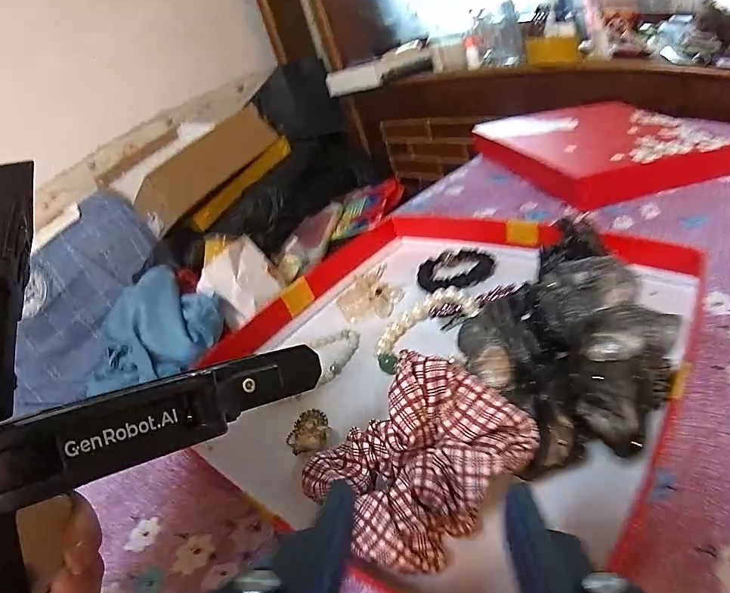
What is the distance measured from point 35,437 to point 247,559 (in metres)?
0.144

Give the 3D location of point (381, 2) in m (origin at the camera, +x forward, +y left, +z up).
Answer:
(1.218, -0.016, 0.907)

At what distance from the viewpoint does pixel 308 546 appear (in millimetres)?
88

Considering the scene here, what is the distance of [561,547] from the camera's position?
7.9cm

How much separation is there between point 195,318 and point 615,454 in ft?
2.630

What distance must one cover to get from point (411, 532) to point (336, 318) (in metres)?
0.195

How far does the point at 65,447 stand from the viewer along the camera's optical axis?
93mm

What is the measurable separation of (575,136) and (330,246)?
2.457ft

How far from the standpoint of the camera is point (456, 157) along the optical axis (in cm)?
107.8

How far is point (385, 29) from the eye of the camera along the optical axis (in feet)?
4.136

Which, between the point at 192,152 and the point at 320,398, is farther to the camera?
the point at 192,152

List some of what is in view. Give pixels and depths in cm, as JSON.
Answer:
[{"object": "plaid scrunchie", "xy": [428, 456], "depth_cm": 16.7}]

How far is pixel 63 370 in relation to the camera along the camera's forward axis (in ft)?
3.301

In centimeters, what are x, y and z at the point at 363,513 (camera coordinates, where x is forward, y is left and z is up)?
(16.5, 0.2, -8.2)

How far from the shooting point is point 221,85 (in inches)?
59.37

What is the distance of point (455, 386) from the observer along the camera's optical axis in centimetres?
17.7

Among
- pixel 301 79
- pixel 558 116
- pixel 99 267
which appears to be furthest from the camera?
pixel 301 79

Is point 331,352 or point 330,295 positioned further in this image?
point 330,295
